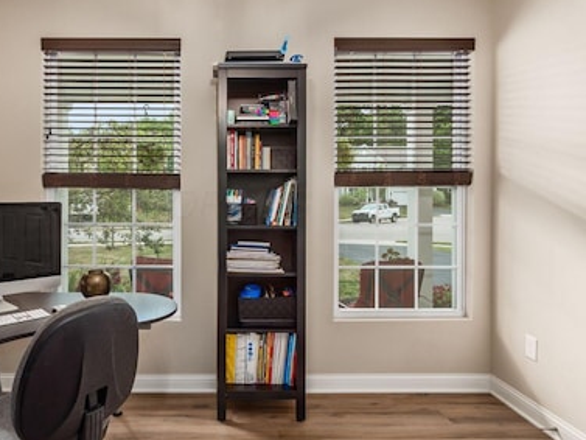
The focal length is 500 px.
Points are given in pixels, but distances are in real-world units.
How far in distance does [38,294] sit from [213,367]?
121 cm

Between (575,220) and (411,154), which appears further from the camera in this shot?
(411,154)

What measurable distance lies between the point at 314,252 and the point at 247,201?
1.96 ft

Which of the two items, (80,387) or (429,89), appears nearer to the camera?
(80,387)

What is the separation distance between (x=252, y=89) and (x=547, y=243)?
1.87 meters

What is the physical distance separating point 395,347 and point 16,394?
2.52m

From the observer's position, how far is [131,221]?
3.13 meters

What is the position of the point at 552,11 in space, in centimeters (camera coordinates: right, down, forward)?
(134, -110, 284)

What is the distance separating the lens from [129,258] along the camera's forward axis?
10.3ft

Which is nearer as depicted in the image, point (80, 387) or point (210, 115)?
point (80, 387)

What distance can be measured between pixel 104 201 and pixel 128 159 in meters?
0.32

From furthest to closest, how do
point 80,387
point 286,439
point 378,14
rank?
point 378,14
point 286,439
point 80,387

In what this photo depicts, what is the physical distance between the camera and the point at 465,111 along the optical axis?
3398 mm

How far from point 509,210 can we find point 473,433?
1299mm

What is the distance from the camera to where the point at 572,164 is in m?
2.73

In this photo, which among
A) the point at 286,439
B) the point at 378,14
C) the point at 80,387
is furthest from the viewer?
the point at 378,14

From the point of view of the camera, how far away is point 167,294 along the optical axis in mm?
3182

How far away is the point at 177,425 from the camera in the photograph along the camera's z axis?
107 inches

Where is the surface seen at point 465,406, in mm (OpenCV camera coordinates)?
(1001, 1112, 3222)

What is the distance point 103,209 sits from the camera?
3.10 meters

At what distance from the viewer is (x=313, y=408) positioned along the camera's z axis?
3058mm

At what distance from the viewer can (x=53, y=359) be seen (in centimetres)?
133

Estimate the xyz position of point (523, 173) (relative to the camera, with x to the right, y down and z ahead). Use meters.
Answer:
(1.30, -0.28, 3.12)
